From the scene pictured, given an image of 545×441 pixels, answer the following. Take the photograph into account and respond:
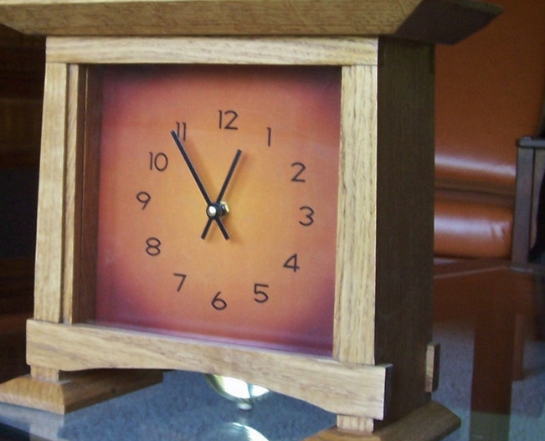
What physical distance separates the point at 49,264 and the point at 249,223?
114 mm

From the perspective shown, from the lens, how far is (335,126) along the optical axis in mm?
477

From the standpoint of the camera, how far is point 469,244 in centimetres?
212

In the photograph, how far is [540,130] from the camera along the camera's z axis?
93.8 inches

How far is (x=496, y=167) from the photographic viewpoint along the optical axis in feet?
7.72

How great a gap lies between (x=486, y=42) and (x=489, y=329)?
5.68ft

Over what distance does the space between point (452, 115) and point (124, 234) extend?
1974mm

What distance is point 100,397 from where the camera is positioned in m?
0.54

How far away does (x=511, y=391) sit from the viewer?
631 millimetres

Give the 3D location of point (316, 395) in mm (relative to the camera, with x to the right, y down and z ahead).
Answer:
(20, 80, 468)

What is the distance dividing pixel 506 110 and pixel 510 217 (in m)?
0.38

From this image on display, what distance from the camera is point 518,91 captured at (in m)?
2.40

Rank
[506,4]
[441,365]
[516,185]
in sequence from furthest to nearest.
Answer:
[506,4] → [516,185] → [441,365]

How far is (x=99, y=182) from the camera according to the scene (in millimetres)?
544

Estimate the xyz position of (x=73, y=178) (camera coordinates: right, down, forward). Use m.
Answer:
(-0.10, -0.02, 0.53)

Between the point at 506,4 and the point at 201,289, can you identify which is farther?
the point at 506,4

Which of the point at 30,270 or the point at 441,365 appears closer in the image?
the point at 441,365

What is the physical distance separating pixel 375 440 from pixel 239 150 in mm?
152

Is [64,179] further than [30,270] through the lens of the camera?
No

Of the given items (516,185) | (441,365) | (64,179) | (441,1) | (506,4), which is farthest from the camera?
(506,4)

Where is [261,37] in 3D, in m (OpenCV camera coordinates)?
(-0.01, -0.09, 0.48)

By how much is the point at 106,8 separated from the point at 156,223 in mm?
111

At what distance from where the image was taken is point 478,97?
2430 mm
